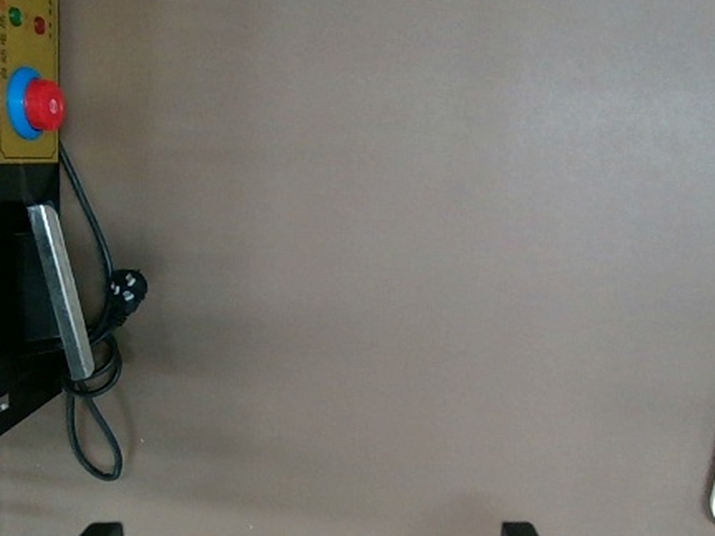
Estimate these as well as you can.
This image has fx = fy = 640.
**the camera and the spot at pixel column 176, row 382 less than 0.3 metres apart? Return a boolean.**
false

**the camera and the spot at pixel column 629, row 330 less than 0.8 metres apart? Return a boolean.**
true

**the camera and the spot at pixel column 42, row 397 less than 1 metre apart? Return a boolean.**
true

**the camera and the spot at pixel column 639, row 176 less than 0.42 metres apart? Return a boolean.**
false

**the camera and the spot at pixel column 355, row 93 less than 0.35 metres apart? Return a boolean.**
false

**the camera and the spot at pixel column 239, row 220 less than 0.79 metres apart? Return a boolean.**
true

